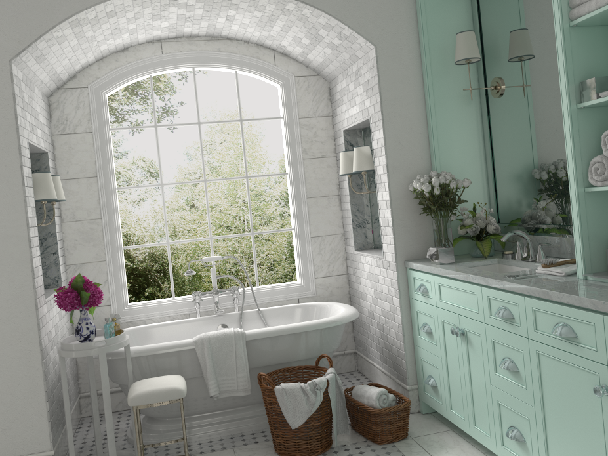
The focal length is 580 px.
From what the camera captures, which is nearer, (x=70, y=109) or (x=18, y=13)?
(x=18, y=13)

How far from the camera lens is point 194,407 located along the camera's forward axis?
430cm

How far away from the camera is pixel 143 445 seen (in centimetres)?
389

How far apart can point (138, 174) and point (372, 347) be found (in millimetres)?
6275

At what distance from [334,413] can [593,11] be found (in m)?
2.75

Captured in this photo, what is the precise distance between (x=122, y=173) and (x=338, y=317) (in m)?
6.60

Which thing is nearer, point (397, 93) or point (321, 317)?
point (397, 93)

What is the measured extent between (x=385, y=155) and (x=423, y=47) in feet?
2.80

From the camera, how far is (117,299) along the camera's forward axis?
16.5 ft

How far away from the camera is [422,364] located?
428cm

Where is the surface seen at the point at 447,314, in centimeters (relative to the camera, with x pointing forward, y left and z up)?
(378, -93, -56)

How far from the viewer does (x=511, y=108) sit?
406 centimetres

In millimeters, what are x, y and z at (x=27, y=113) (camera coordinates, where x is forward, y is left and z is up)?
(3992, 1928, 795)

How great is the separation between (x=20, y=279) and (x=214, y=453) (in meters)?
1.74

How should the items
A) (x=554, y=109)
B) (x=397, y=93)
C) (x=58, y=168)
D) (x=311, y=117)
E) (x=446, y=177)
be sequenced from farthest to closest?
(x=311, y=117)
(x=58, y=168)
(x=397, y=93)
(x=446, y=177)
(x=554, y=109)

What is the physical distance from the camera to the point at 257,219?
34.3 ft

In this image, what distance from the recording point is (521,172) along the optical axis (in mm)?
4035

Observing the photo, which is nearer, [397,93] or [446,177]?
[446,177]

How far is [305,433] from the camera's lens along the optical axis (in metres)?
3.79

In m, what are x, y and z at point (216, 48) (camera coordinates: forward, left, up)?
(5.18, 0.79, 1.61)

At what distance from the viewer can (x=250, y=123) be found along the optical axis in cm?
1037

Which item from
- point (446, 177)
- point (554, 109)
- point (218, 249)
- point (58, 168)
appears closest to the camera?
point (554, 109)

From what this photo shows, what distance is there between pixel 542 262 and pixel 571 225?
543 mm
